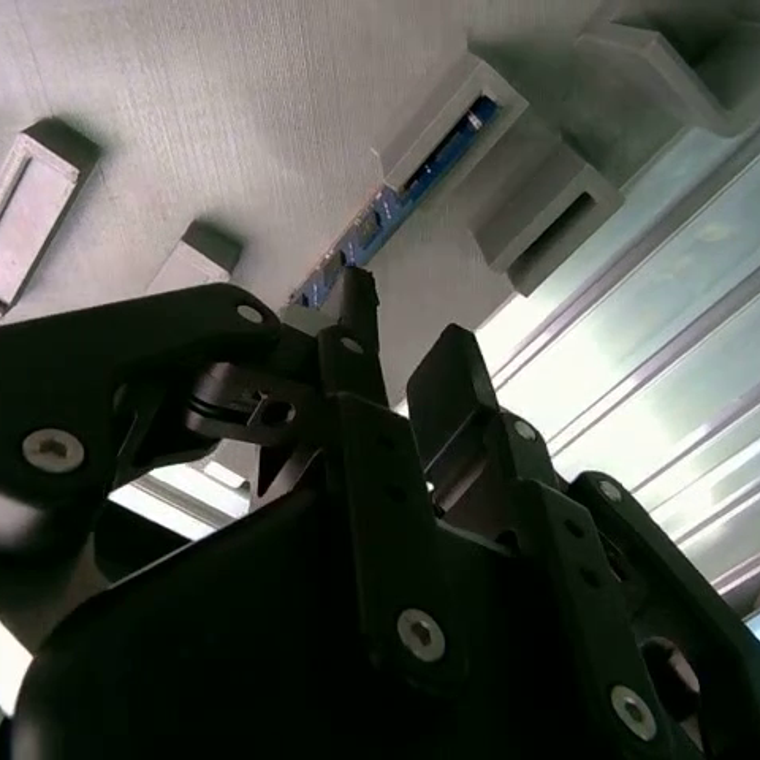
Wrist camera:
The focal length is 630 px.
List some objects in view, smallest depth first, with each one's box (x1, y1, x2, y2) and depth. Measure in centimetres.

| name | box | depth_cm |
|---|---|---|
| gray hollow box | [375, 52, 527, 190] | 14.1 |
| gray rectangular block | [492, 146, 622, 296] | 15.3 |
| blue circuit board | [290, 97, 499, 309] | 15.9 |
| gray hollow box | [456, 117, 624, 296] | 16.1 |
| gray hollow box | [147, 222, 242, 294] | 17.4 |

